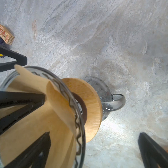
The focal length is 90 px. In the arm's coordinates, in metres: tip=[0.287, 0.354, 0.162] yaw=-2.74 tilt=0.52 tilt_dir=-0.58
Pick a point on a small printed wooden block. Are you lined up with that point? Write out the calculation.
Small printed wooden block: pixel (5, 34)
Going straight down, the gripper lands at: (94, 137)
Error right in the picture ≈ -0.345 m
Error up in the picture ≈ 0.194 m
Picture right, in the arm's axes = (cos(yaw), sin(yaw)) = (cos(-2.74), sin(-2.74)) = (-0.920, -0.391)
Picture up, in the arm's axes = (-sin(yaw), cos(yaw)) = (0.391, -0.920)
Move = error right · picture right + error up · picture up = -0.345 · (-0.920, -0.391) + 0.194 · (0.391, -0.920) = (0.393, -0.044) m
Target = tip + move = (0.287, 0.354) + (0.393, -0.044) = (0.680, 0.310) m
Length of the move = √(0.393² + (-0.044)²) = 0.395 m
Lined up (within 0.02 m)? 0.395 ≥ 0.02, so no
